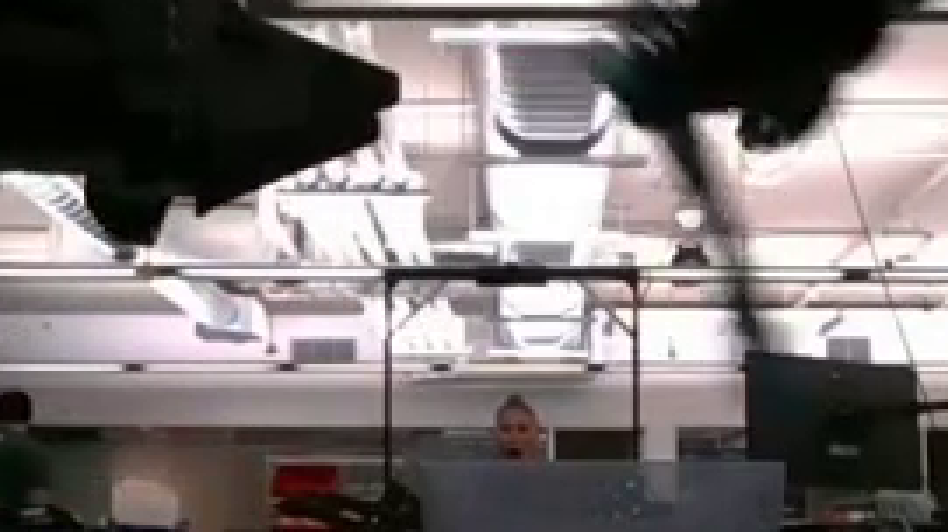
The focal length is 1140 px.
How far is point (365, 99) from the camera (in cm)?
39.9
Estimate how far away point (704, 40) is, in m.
0.411
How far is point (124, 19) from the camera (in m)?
0.310
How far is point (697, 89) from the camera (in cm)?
41.9
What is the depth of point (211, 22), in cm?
37.0
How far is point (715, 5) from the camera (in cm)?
41.0
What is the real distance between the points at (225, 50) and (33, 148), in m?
0.071
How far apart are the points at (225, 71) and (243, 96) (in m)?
0.012
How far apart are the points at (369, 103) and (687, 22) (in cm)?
11.8
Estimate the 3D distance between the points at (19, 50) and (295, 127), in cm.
8.8
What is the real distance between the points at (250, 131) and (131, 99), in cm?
5.5
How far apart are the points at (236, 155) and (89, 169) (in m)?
0.060
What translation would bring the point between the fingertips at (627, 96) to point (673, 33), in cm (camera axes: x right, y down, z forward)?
1.6, -2.0, -1.1
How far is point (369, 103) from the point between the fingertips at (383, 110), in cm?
2.7
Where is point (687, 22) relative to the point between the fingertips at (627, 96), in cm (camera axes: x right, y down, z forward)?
2.0, -2.3, -1.2
